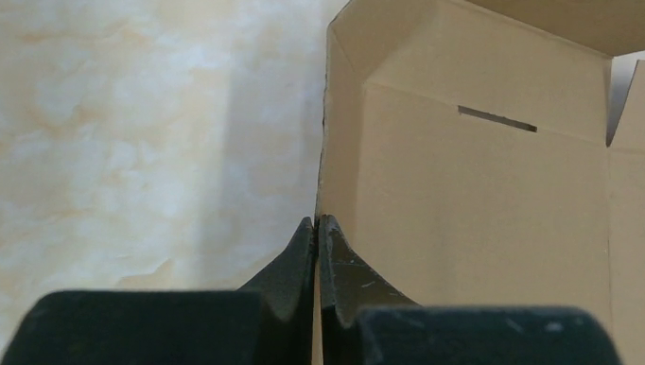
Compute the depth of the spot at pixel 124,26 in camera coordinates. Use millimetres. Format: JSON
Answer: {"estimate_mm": 250}
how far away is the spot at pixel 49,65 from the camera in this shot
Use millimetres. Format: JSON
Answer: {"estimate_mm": 238}
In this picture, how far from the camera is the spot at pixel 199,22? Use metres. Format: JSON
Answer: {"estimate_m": 0.258}
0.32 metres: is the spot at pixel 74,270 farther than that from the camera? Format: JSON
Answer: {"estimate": false}
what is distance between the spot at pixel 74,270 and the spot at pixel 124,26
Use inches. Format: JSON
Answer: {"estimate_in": 5.8}
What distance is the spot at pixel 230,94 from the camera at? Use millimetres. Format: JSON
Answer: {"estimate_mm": 252}
